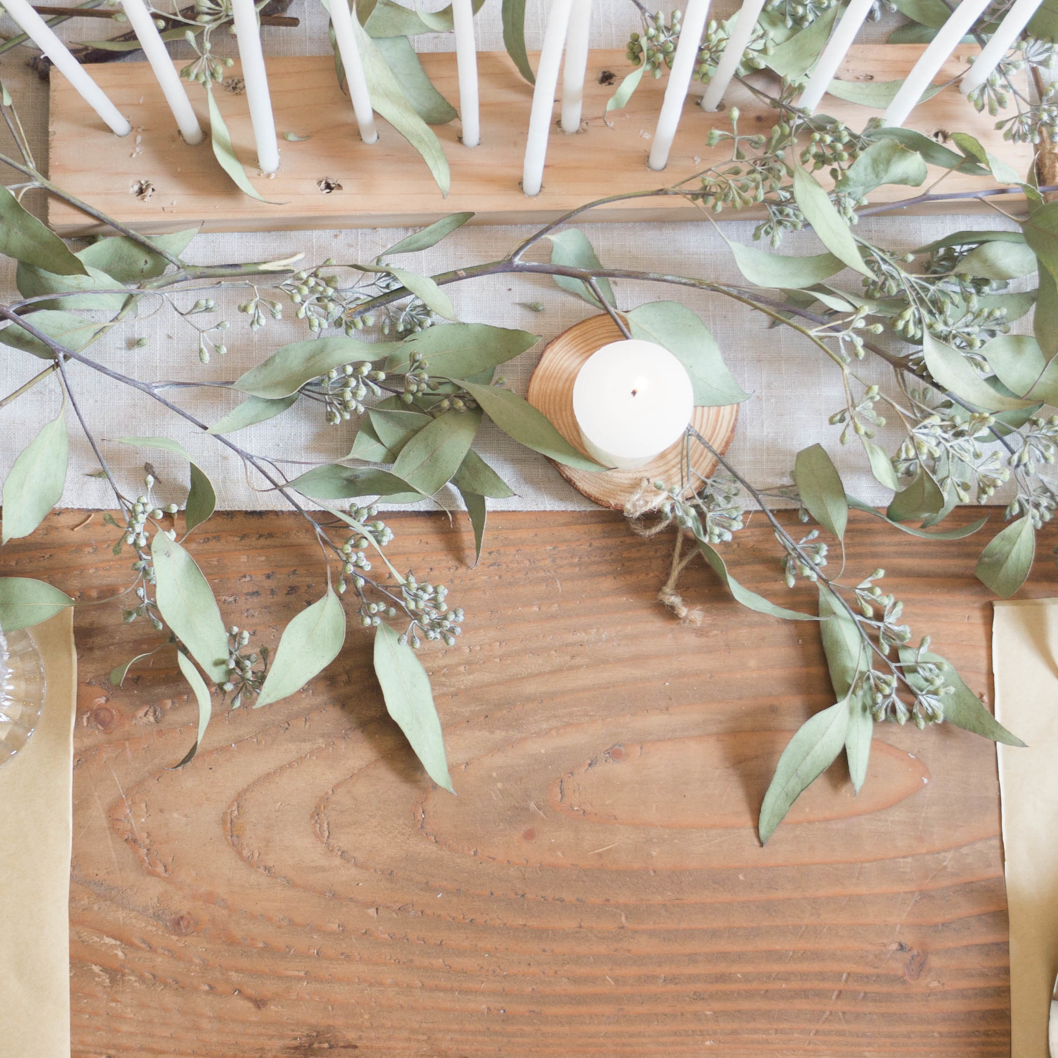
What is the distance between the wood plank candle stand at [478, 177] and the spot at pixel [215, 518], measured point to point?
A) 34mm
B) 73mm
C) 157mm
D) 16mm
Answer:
C
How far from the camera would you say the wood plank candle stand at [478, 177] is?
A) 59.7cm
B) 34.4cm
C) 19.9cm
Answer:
A
